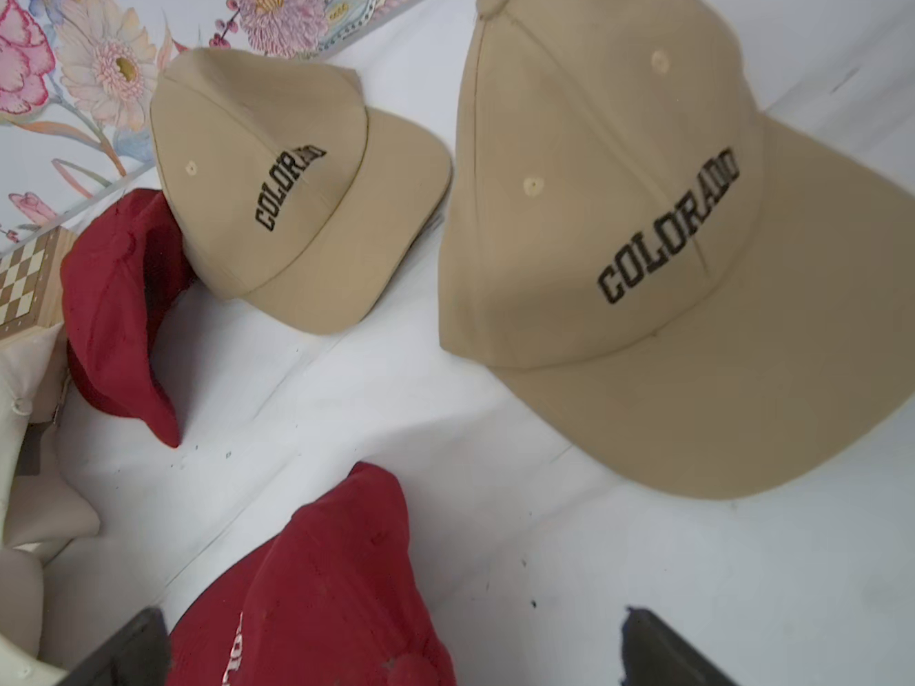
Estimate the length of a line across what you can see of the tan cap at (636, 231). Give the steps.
Actual size: about 20.7 cm
Edge pixels: (465, 76), (861, 435)
Size in the image = sqrt((861 - 465)^2 + (435 - 76)^2) = 535 px
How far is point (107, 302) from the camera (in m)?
0.306
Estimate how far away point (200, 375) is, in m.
0.384
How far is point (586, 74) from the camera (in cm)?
18.7
